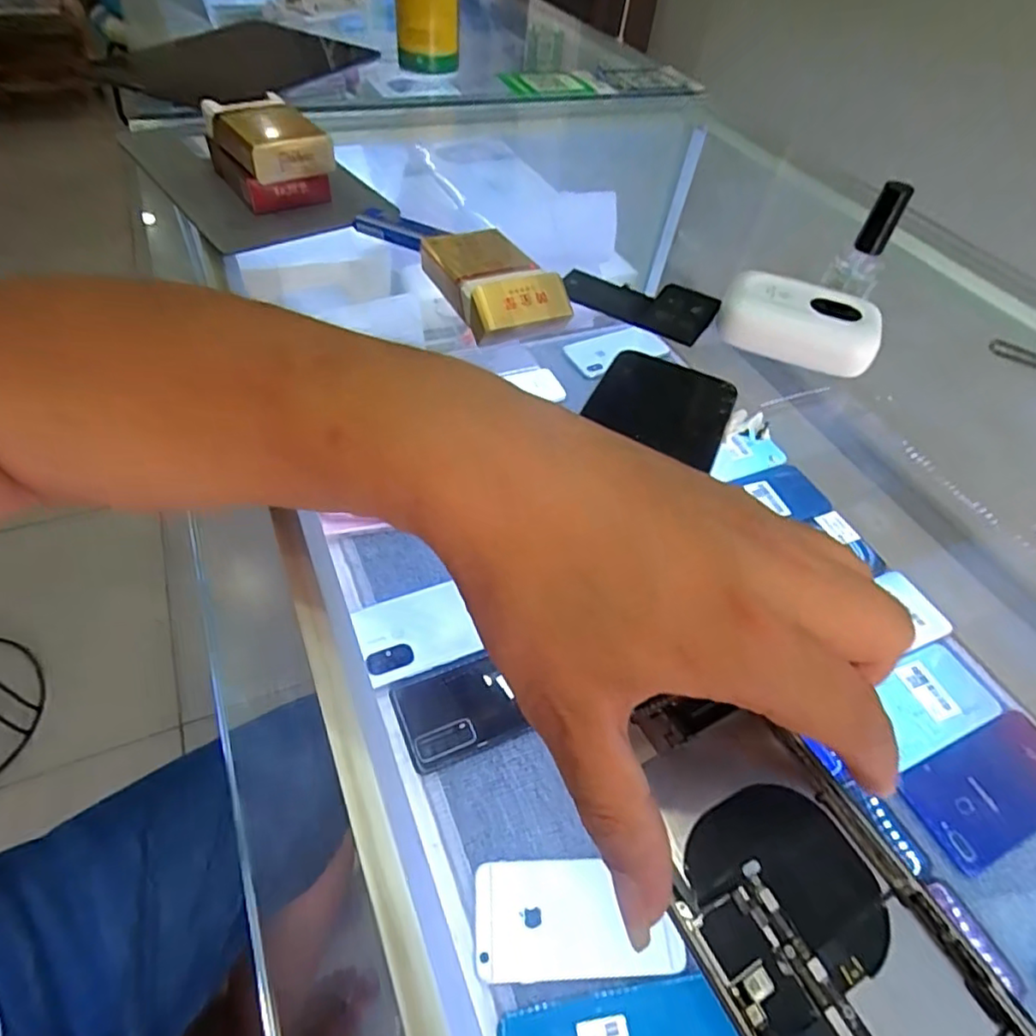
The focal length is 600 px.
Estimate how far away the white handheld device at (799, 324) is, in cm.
35.3
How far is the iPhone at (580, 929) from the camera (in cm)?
39.9
